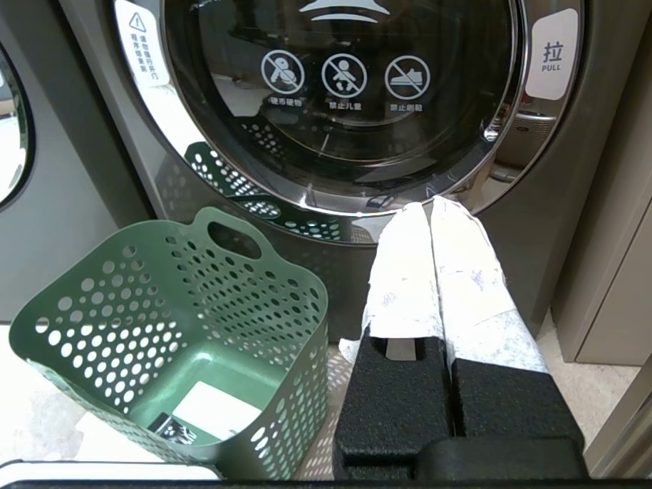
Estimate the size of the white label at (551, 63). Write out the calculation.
Physical span ≈ 9.4 cm
Edges: (548, 99), (557, 12)
Span in the image = √((557 − 548)² + (99 − 12)²) = 87 px
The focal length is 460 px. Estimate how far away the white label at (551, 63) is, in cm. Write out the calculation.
Distance from the camera = focal length × physical span ÷ span in the image = 460 × 9.4 ÷ 87 = 49.7 cm
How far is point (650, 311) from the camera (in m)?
0.778
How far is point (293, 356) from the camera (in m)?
0.834
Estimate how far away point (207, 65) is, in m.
0.553
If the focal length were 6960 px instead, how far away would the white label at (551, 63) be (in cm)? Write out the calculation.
Distance from the camera = focal length × physical span ÷ span in the image = 6960 × 9.4 ÷ 87 = 752.0 cm
